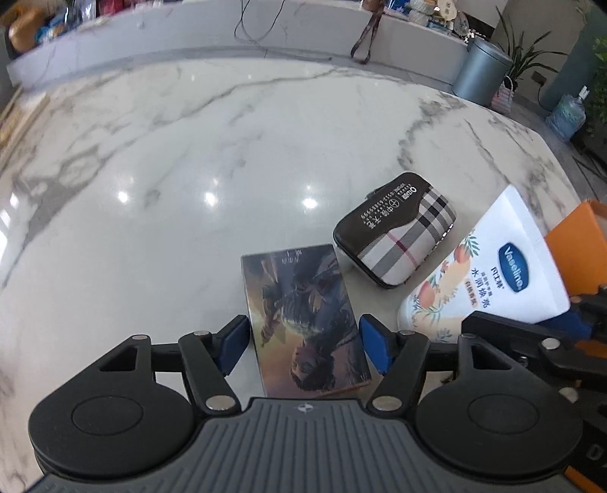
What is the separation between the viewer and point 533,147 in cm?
36.0

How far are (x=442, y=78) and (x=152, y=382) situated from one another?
6.150 ft

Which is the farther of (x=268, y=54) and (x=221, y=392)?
(x=268, y=54)

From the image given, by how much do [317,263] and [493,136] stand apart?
0.377 meters

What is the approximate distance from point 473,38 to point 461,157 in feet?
5.342

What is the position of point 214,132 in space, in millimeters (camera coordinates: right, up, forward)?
(-87, 117, 246)

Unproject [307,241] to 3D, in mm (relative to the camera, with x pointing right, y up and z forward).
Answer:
(2, 9, 201)

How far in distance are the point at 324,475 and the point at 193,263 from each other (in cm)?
16.5

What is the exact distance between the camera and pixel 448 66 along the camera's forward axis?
4.070 ft

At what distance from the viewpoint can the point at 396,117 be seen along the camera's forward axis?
0.300 metres

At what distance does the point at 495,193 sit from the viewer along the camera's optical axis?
0.264 meters

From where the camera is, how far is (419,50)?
1182 mm

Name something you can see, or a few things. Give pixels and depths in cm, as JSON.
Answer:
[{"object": "white marble desk", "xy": [189, 159], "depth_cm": 22.5}, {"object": "book", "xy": [303, 318], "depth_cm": 14.1}, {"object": "plaid zip case", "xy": [397, 241], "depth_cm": 18.4}]

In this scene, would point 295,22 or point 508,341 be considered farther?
point 295,22

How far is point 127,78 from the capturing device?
0.298 meters

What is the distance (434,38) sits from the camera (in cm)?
110.4

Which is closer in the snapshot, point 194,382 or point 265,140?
point 194,382

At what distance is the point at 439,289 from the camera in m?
0.137
